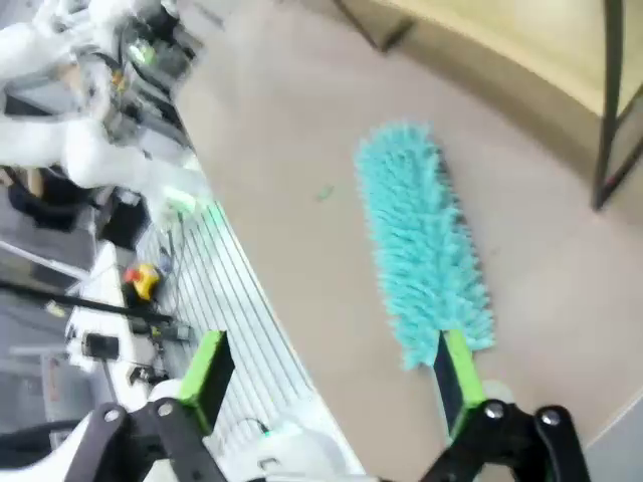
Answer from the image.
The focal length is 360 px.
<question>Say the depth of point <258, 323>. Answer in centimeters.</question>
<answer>74.0 cm</answer>
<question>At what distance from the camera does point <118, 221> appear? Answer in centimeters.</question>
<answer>212.0 cm</answer>
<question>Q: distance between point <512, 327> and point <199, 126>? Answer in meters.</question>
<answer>0.788 m</answer>
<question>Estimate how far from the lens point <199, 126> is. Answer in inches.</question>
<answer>32.0 in</answer>
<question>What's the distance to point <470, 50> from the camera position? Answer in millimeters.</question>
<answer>421 mm</answer>
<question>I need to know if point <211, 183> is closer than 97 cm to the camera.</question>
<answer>yes</answer>
